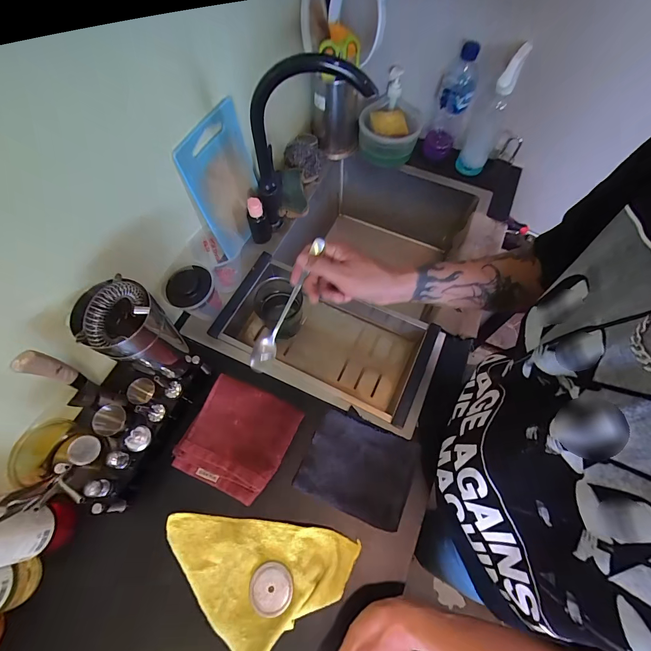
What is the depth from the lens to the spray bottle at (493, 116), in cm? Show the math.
Opposite edges: (522, 43), (472, 176)
Actual size across the view ≈ 30.0 cm
Size in the image = √((522 − 472)² + (176 − 43)²) = 142 px
Focal length ≈ 330 px
Distance from the camera = focal length × actual size / size in the image = 330 × 30.0 / 142 = 69.7 cm
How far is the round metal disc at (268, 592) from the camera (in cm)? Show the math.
Opposite edges: (272, 561), (272, 617)
Actual size across the view ≈ 7.4 cm
Size in the image = 617 − 561 = 56 px
Distance from the camera = focal length × actual size / size in the image = 330 × 7.4 / 56 = 43.6 cm
